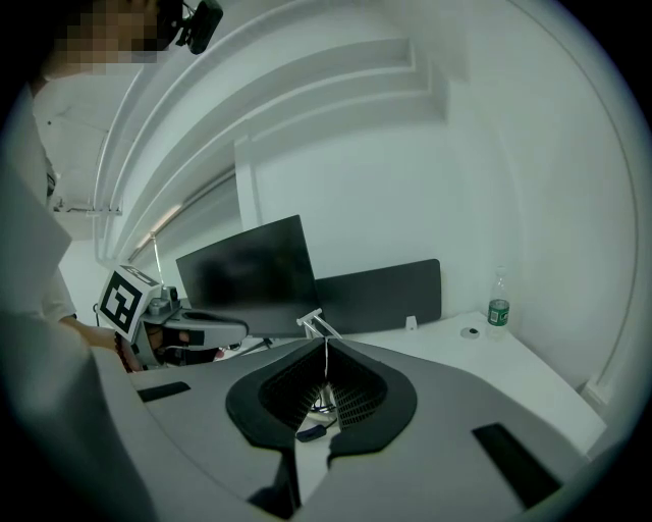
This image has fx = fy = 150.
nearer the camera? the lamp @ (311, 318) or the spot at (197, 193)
The lamp @ (311, 318)
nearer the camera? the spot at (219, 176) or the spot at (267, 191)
The spot at (267, 191)
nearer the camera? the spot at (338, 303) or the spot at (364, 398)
The spot at (364, 398)
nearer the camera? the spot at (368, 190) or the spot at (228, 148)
The spot at (368, 190)
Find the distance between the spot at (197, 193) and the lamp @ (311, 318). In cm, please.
Roughly 134.0cm
